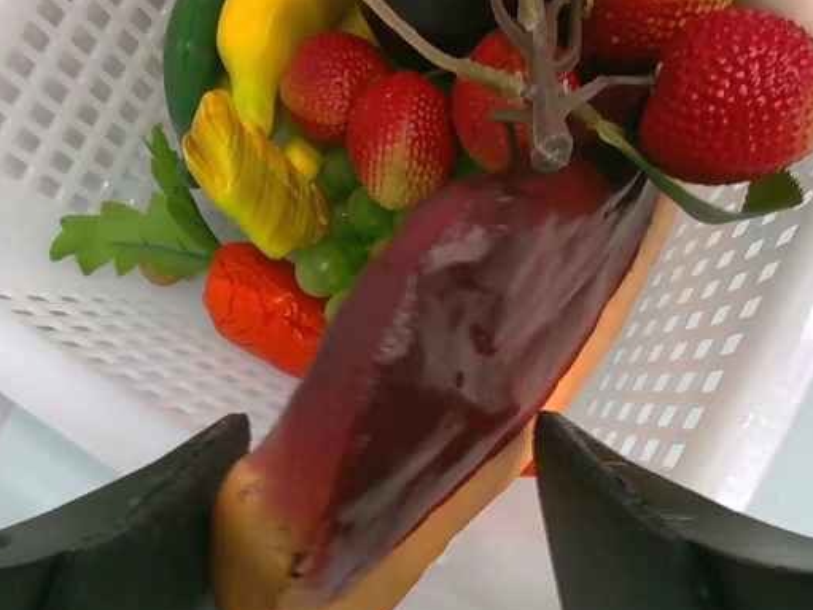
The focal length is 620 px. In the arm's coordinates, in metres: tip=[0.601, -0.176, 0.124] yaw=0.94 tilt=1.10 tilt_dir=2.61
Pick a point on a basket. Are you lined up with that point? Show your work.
Basket: pixel (27, 101)
Where the gripper would land if it went straight down: (390, 422)
Gap right in the image ≈ -0.132 m
Gap up in the image ≈ 0.116 m
Image right, in the arm's axes = (cos(yaw), sin(yaw)) = (cos(0.94), sin(0.94)) = (0.590, 0.808)
Image up, in the arm's axes = (-sin(yaw), cos(yaw)) = (-0.808, 0.590)
Move = gap right · image right + gap up · image up = -0.132 · (0.590, 0.808) + 0.116 · (-0.808, 0.590) = (-0.172, -0.038) m
Target = tip + move = (0.601, -0.176) + (-0.172, -0.038) = (0.429, -0.214) m
Length of the move = √((-0.172)² + (-0.038)²) = 0.176 m
Lined up (within 0.02 m)? 0.176 ≥ 0.02, so no
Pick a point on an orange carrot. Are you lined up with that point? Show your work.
Orange carrot: pixel (260, 311)
Where the gripper would land if it went straight down: (390, 422)
Gap right in the image ≈ -0.060 m
Gap up in the image ≈ 0.047 m
Image right, in the arm's axes = (cos(yaw), sin(yaw)) = (cos(0.94), sin(0.94)) = (0.590, 0.808)
Image up, in the arm's axes = (-sin(yaw), cos(yaw)) = (-0.808, 0.590)
Move = gap right · image right + gap up · image up = -0.060 · (0.590, 0.808) + 0.047 · (-0.808, 0.590) = (-0.073, -0.021) m
Target = tip + move = (0.601, -0.176) + (-0.073, -0.021) = (0.528, -0.197) m
Length of the move = √((-0.073)² + (-0.021)²) = 0.076 m
Lined up (within 0.02 m)? 0.076 ≥ 0.02, so no
